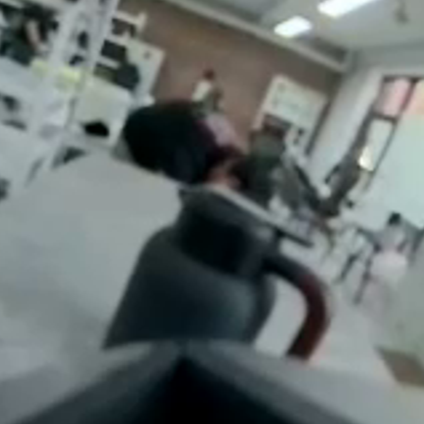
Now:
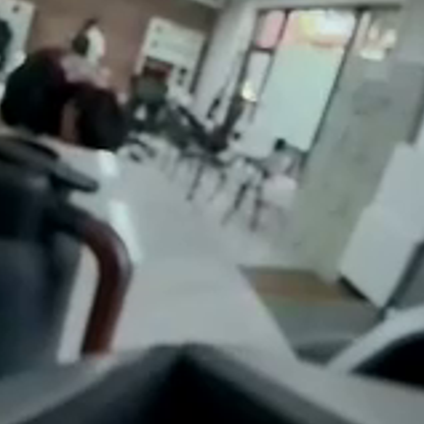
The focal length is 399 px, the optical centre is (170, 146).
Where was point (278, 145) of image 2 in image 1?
[393, 218]
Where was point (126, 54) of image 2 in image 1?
[247, 109]
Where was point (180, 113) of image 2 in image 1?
[295, 173]
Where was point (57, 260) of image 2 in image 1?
[265, 299]
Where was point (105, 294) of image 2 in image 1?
[307, 333]
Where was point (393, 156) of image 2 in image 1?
out of view
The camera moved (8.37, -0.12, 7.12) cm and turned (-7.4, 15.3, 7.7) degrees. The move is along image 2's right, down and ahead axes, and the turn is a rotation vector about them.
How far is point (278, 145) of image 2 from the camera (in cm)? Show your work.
Match in image 1: (393, 218)
Lens distortion: too large to triangulate
Estimated depth ~ 494.7 cm
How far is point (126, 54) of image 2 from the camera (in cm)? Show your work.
Match in image 1: (247, 109)
Lens distortion: small
With the camera's turn undone = (247, 109) rotated by (7.4, -15.3, -7.7) degrees = (131, 54)
Parallax in x = 131 - 126 = 5 px, too small to triangulate
Estimated depth ~ 519.6 cm
